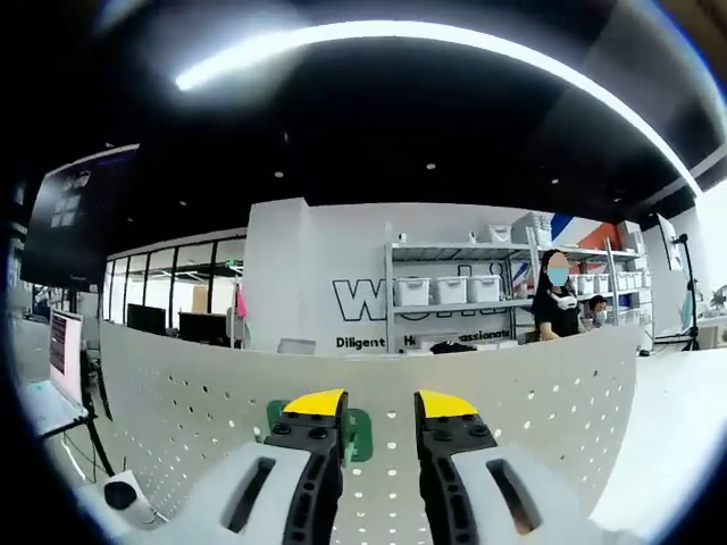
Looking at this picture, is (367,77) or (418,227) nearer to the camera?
(367,77)

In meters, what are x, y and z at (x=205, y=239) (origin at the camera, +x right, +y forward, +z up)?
(-3.009, 3.354, 0.700)

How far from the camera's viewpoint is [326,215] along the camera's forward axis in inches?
111.57

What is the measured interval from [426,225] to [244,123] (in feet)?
7.54

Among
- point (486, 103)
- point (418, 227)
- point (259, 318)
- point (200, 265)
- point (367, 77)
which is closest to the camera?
point (367, 77)

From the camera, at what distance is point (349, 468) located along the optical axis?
0.13 metres

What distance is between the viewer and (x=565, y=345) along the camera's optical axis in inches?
5.52

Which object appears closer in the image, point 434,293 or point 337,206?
point 434,293

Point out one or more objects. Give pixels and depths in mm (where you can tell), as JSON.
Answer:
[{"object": "plate", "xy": [545, 386], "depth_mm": 136}, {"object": "standing person", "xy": [559, 307]}]

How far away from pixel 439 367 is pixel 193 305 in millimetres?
4472

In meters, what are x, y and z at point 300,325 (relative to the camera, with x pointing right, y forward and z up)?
(-0.851, 2.513, -0.506)

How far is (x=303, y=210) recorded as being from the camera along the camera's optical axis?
9.134 feet

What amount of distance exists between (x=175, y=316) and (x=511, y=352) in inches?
191.51

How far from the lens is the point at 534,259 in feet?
6.94

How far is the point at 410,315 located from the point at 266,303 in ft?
5.26

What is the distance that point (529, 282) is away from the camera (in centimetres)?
219.9

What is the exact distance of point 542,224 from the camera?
89.34 inches

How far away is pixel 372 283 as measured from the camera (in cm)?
269.6
